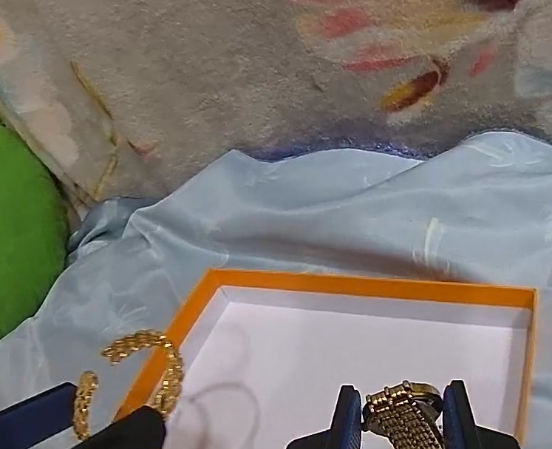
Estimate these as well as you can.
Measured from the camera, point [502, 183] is 0.24 m away.
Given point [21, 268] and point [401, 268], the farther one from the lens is point [21, 268].
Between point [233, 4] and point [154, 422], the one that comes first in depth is point [154, 422].
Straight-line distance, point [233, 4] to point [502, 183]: 0.22 m.
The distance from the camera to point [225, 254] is 0.35 m.
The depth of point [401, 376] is 0.22 m.
